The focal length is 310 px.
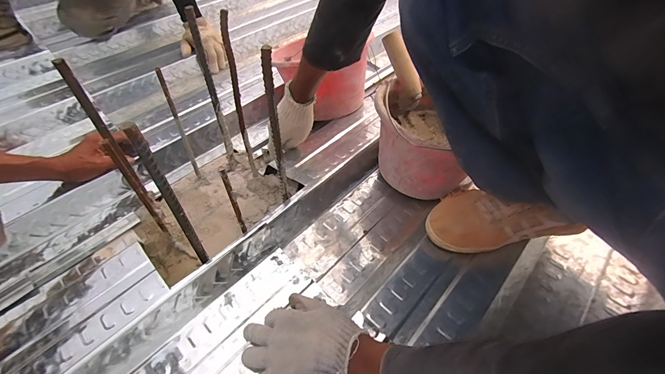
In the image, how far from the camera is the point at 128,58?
39.61 inches

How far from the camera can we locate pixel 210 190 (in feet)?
2.069

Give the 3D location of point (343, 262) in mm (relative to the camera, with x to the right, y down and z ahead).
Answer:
(18, 129, 534)

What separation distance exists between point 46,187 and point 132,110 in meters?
0.327

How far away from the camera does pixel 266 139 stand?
729 mm

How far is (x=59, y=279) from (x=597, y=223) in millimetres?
783

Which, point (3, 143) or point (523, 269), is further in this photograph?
point (3, 143)

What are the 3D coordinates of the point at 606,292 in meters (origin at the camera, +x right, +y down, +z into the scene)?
(0.434, 0.167, 0.508)

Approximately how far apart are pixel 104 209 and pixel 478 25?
695 mm

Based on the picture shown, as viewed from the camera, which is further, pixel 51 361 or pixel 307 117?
pixel 307 117

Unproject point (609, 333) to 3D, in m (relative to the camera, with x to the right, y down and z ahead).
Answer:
(0.148, 0.079, 0.173)

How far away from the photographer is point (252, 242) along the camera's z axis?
0.505 meters

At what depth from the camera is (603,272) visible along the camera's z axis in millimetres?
530

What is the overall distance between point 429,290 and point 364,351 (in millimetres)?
168

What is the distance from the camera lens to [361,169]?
66.7cm

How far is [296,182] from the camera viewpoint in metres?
0.610

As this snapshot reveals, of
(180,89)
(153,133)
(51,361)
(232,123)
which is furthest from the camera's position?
(180,89)

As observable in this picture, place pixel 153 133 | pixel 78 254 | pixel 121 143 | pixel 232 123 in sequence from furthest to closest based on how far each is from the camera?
pixel 232 123
pixel 153 133
pixel 121 143
pixel 78 254

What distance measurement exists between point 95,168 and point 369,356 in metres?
0.567

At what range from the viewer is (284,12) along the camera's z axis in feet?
3.622

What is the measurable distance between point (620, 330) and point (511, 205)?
314 mm

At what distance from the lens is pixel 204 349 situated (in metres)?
0.438

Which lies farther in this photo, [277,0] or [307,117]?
[277,0]
